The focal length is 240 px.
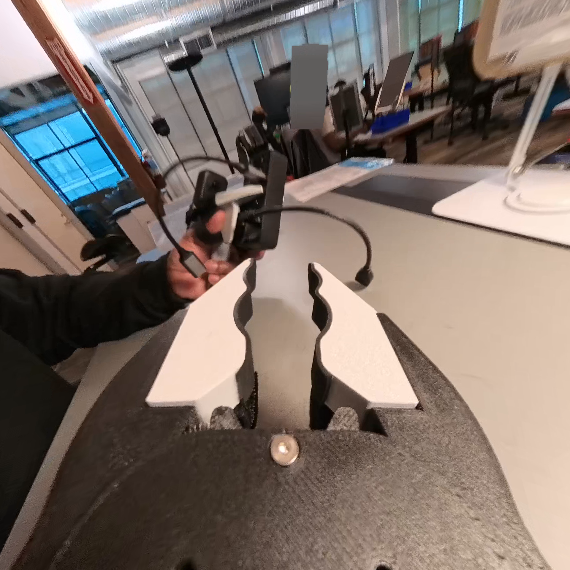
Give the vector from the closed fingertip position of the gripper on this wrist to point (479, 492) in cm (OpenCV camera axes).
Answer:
(4.1, 5.6, -10.5)

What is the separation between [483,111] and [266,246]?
543.3 cm

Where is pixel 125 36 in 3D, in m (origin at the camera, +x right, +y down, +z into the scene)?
(-2.429, -3.776, 3.640)

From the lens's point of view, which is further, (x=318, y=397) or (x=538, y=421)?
(x=538, y=421)

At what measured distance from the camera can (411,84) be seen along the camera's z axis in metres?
4.06

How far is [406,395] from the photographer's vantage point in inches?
2.61

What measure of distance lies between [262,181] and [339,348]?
0.23m

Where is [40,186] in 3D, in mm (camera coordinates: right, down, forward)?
(-3201, -1286, 3135)

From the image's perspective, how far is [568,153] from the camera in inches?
55.87

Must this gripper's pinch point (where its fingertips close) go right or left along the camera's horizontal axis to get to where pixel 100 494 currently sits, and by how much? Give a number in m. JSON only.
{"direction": "left", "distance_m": 0.035}

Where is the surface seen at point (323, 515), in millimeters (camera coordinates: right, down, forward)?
(7, 41, 42)

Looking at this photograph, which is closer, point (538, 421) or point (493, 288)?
point (538, 421)

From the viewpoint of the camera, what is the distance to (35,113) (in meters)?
4.49

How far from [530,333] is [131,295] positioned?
1.472ft

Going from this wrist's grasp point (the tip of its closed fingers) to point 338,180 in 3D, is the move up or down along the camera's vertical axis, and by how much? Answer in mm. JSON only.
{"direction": "up", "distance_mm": 290}

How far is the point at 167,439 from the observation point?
5.5 cm

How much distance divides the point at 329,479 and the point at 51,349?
1.601 feet

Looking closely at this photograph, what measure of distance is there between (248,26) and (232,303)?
699.2 centimetres

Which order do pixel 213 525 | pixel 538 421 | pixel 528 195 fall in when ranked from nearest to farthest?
pixel 213 525
pixel 538 421
pixel 528 195

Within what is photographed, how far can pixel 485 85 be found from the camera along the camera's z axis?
2.90 meters

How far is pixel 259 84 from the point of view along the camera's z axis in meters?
4.91

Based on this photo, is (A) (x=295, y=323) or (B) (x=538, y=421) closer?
(B) (x=538, y=421)

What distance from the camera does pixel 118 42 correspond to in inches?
144.02

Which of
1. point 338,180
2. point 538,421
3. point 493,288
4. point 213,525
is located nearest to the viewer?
point 213,525

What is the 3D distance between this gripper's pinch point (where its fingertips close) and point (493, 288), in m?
0.22

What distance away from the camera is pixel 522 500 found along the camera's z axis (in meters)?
0.12

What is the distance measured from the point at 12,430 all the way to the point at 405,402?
0.38 meters
